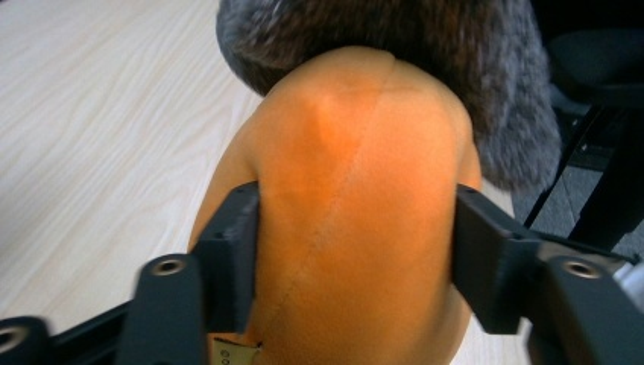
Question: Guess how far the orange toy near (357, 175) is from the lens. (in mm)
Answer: About 76 mm

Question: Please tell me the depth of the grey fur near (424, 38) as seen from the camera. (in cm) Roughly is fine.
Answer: About 11 cm

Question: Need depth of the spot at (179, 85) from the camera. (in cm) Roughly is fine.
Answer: About 32 cm

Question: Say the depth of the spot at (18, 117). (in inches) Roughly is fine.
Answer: About 11 in

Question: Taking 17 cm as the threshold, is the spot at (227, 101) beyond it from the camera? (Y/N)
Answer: Y

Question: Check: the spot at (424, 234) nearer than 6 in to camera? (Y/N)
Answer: Y

